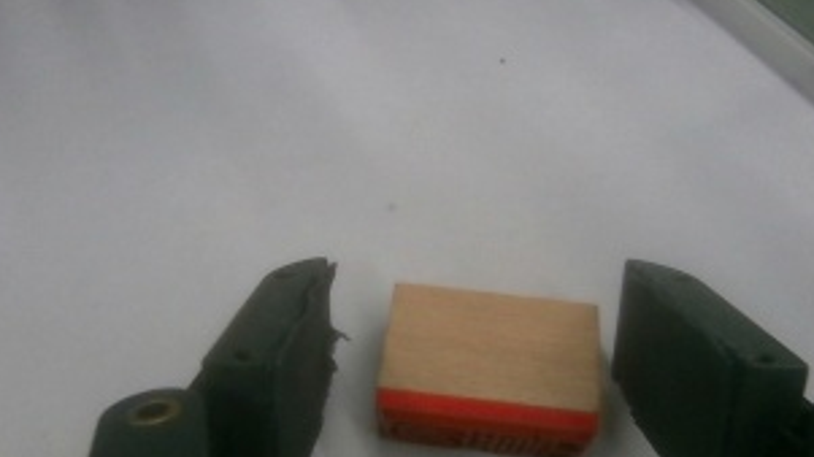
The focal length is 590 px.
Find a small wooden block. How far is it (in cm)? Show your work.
Position in the image: (490, 366)
Endpoints: (382, 358), (605, 385)
Size in pixels = √((605 - 382)² + (385 - 358)²) = 225 px
Actual size ≈ 3.2 cm
Depth = focal length × actual size / size in pixels = 590 × 3.2 / 225 = 8.4 cm
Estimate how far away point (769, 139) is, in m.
0.143
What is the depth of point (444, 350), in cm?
8.6
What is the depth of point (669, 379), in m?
0.077
